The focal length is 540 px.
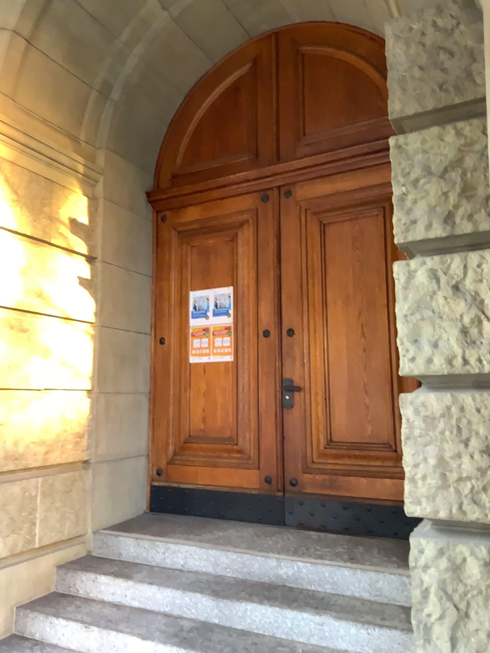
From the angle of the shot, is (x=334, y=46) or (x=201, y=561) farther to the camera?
(x=334, y=46)

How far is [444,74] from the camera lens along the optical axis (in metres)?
2.10

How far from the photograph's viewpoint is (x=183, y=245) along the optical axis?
15.3ft

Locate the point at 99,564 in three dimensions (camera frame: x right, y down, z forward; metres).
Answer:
(-0.96, 1.63, 3.61)

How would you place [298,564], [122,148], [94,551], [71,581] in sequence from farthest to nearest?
[122,148], [94,551], [71,581], [298,564]

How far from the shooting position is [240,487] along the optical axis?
4129 millimetres

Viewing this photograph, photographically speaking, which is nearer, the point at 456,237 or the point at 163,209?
the point at 456,237

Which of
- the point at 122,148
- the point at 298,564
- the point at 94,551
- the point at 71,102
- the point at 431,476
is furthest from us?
the point at 122,148

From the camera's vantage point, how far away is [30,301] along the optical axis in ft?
11.7

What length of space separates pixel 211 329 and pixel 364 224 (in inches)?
57.2

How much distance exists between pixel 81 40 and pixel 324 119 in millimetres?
1888

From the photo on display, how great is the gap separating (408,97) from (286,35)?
2699 millimetres

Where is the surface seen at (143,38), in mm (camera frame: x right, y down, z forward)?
(-784, -2183, 4203)

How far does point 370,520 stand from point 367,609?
0.81 m

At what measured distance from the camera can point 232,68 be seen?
466 cm

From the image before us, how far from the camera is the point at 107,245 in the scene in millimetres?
4277

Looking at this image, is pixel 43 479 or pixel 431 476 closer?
pixel 431 476

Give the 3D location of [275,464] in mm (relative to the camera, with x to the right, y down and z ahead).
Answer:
(235, 1076, 4023)

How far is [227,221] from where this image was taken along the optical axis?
14.7 feet

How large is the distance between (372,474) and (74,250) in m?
2.65

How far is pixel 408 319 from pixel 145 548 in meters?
2.51

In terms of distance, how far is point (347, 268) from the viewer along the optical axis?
3.94 m

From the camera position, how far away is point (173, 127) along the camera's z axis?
4.86 m
